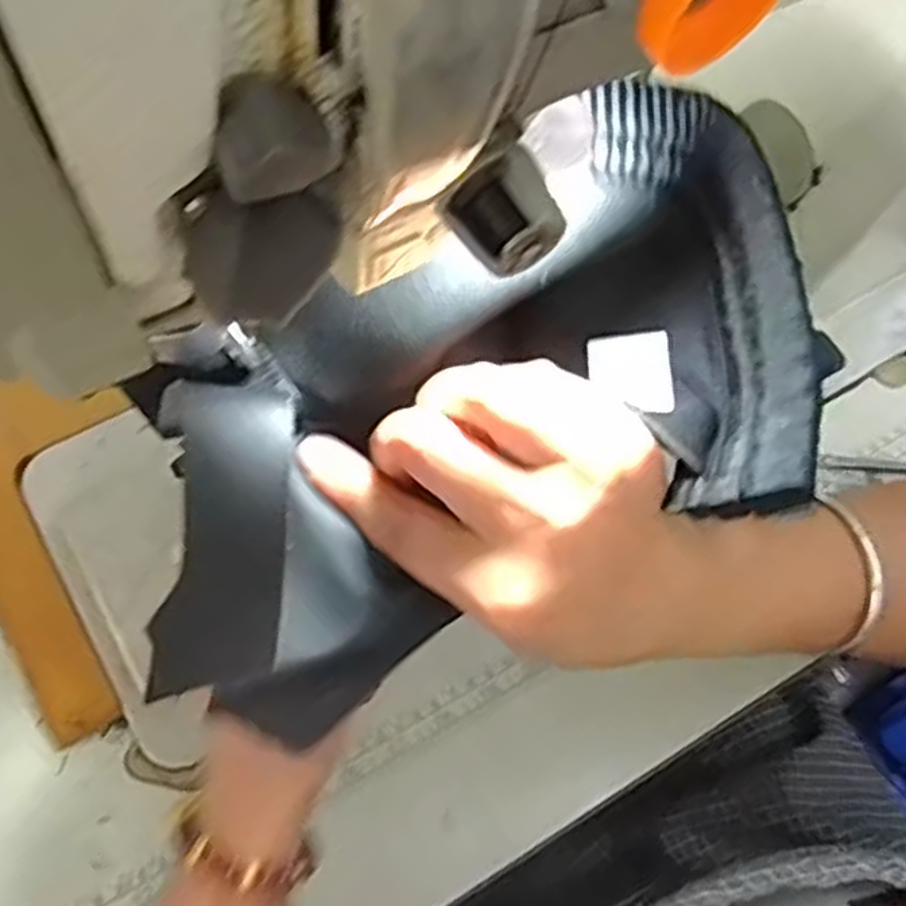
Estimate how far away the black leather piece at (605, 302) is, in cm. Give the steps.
Edges: (147, 635), (810, 310)
Physical size ~ 22.8 cm
Apparent size = sqrt((810 - 147)**2 + (635 - 310)**2) = 738 px
Focal length ~ 920 px
Depth = focal length * physical size / apparent size = 920 * 22.8 / 738 = 28.4 cm
